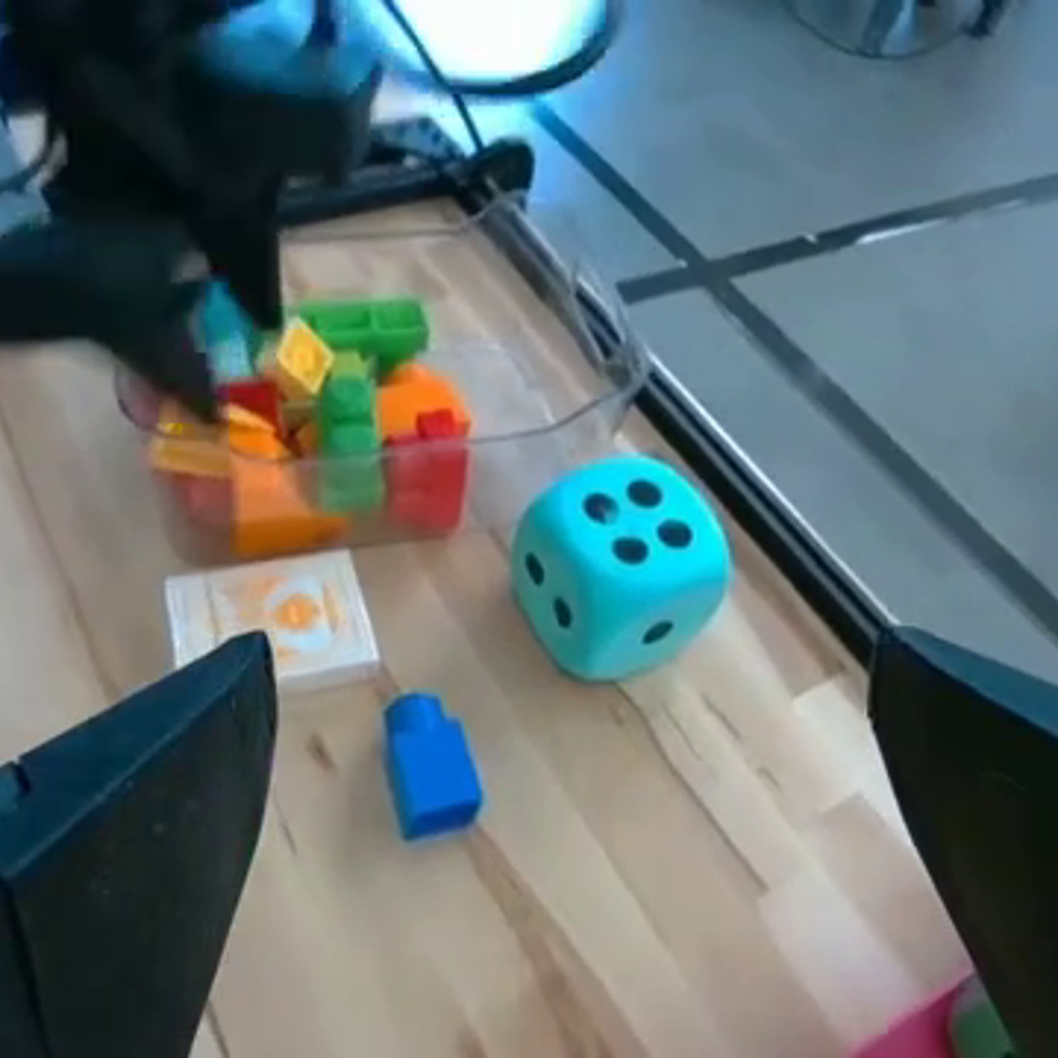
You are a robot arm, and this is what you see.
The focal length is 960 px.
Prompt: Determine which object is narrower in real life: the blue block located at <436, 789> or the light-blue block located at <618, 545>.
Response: blue block

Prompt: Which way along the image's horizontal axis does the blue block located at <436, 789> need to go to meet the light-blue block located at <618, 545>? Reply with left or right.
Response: right

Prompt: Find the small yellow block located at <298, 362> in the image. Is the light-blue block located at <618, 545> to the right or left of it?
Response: right

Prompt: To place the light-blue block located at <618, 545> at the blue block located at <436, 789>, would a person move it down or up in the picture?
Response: down

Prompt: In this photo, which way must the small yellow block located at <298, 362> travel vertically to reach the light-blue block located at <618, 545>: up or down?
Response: down

